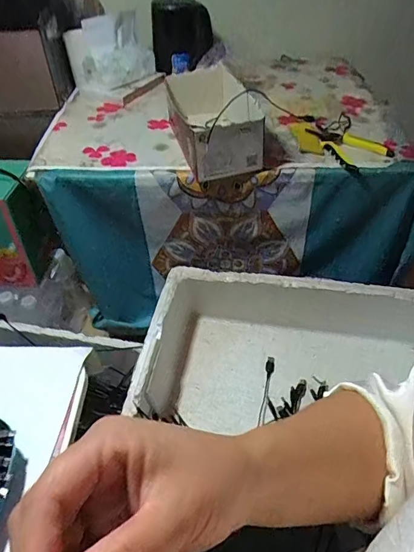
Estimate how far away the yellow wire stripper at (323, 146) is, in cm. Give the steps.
Edge pixels: (289, 127), (389, 162)
True size: about 20.0 cm
Size in pixels = sqrt((389 - 289)^2 + (162 - 127)^2) = 106 px
Focal length: about 440 px
Depth = focal length * true size / size in pixels = 440 * 20.0 / 106 = 83.0 cm
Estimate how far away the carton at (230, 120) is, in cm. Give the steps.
Edge pixels: (207, 67), (230, 177)
True size: about 20.9 cm
Size in pixels = sqrt((230 - 207)^2 + (177 - 67)^2) = 112 px
Depth = focal length * true size / size in pixels = 440 * 20.9 / 112 = 82.1 cm
